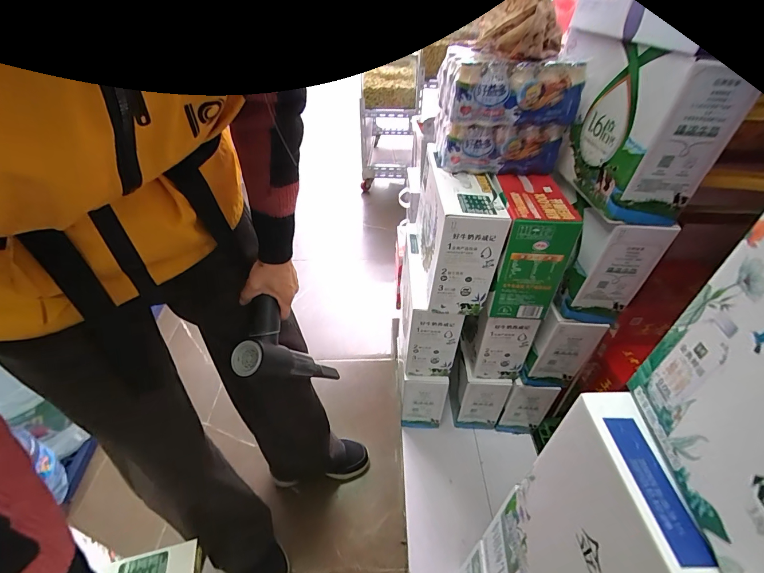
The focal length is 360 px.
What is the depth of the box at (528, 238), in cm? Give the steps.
Edges: (539, 175), (531, 319)
True size ≈ 27.4 cm
Size in the image = √((539 − 531)² + (319 − 175)²) = 144 px
Distance from the camera = focal length × true size ÷ size in the image = 360 × 27.4 ÷ 144 = 68.5 cm
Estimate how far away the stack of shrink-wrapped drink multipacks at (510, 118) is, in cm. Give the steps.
Edges: (438, 110), (578, 109)
True size ≈ 25.5 cm
Size in the image = √((578 − 438)² + (110 − 109)²) = 140 px
Distance from the camera = focal length × true size ÷ size in the image = 360 × 25.5 ÷ 140 = 65.6 cm
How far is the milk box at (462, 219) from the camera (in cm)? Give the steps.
Edges: (429, 143), (476, 313)
True size ≈ 36.0 cm
Size in the image = √((476 − 429)² + (313 − 143)²) = 176 px
Distance from the camera = focal length × true size ÷ size in the image = 360 × 36.0 ÷ 176 = 73.6 cm
